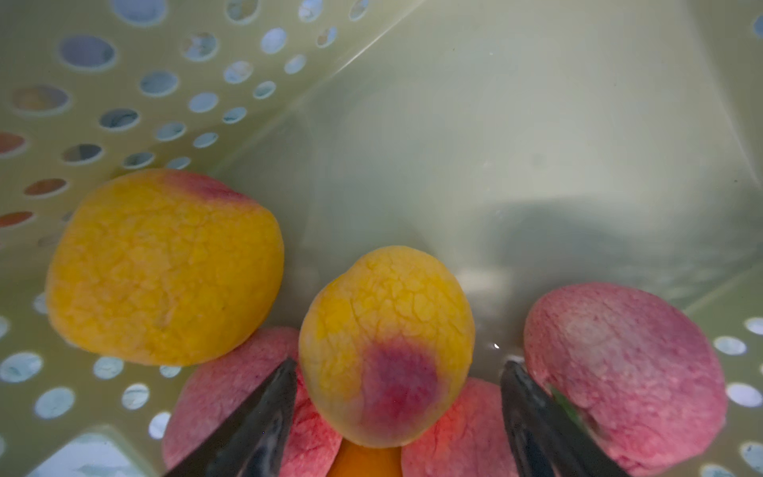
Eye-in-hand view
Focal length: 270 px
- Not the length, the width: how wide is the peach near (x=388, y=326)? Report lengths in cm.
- 6.3 cm.
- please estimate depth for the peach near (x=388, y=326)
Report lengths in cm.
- 8.8 cm.
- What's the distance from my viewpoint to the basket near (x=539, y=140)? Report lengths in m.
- 0.125 m.
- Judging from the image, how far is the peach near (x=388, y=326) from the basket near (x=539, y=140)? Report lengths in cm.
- 10.4 cm.
